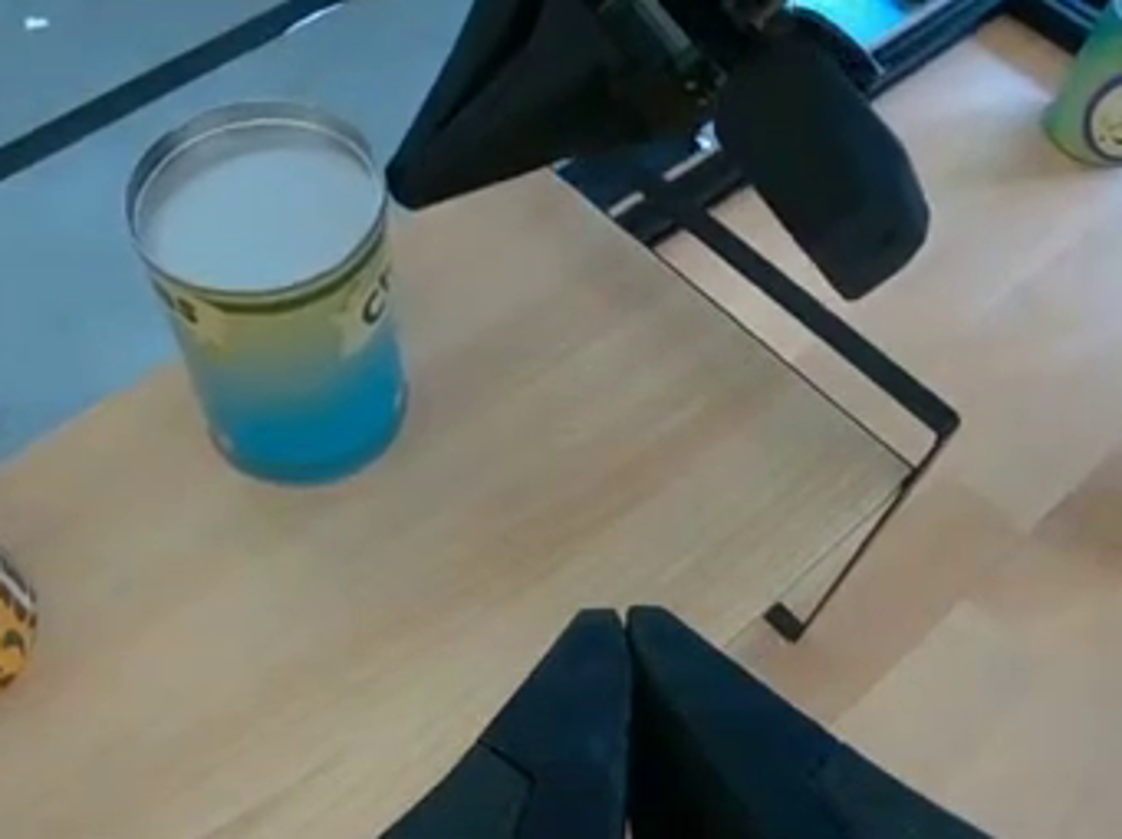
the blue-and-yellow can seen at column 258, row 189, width That'd be about 60 millimeters.
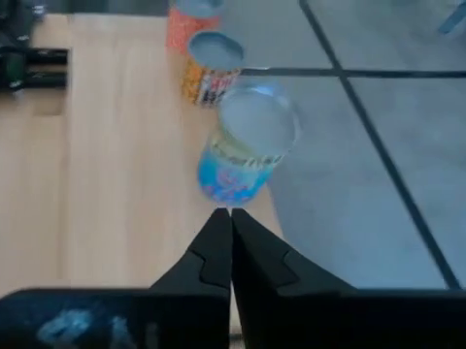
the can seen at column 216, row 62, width That'd be about 56 millimeters.
